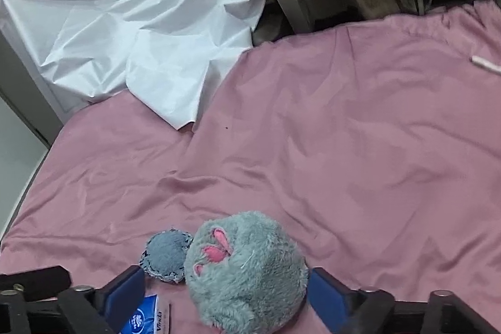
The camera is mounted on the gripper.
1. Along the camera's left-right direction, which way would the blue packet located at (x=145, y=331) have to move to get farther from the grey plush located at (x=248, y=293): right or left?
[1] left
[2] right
[1] left
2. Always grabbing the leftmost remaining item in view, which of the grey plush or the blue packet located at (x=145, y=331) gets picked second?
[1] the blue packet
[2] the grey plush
[2] the grey plush
